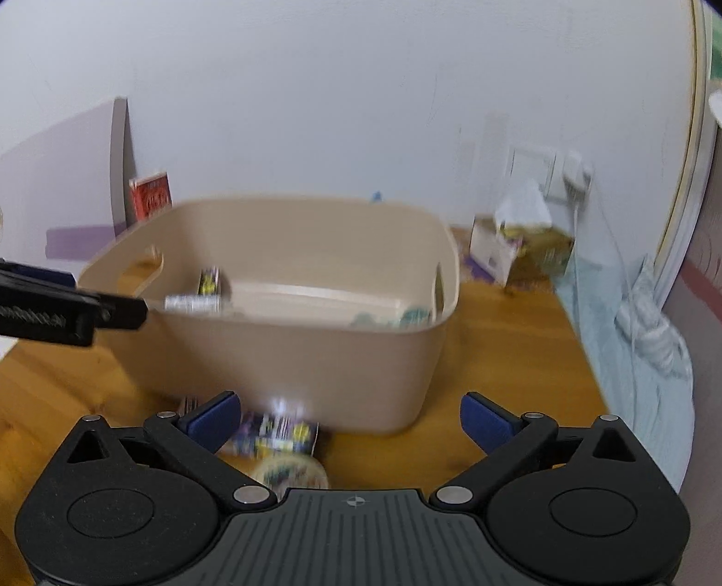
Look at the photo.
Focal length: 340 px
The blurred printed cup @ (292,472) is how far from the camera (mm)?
200 mm from the camera.

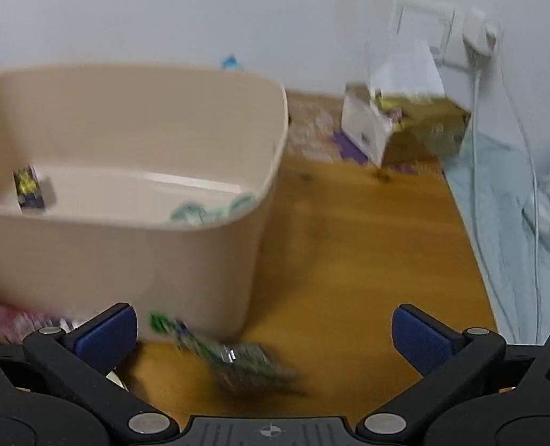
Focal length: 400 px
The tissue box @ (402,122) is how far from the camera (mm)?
413 mm from the camera.

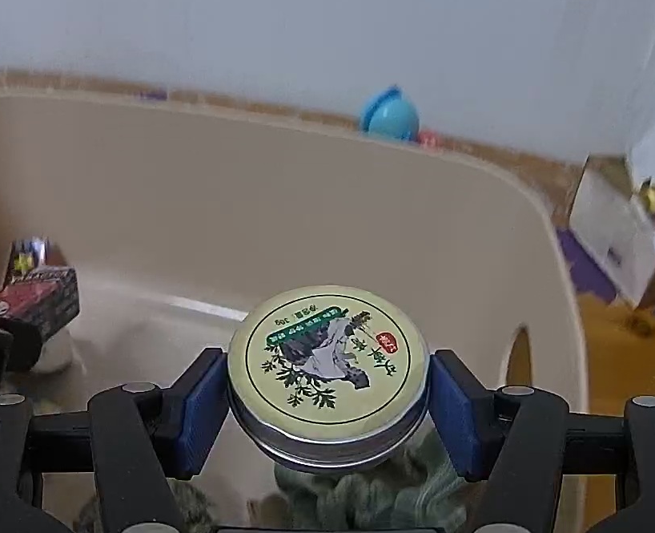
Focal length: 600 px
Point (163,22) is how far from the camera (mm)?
530 mm from the camera.

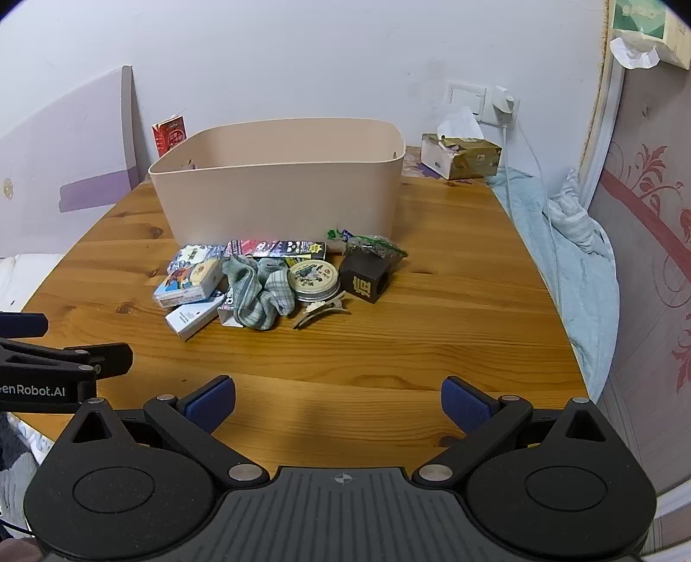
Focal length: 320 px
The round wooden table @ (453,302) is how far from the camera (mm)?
320 mm from the camera.

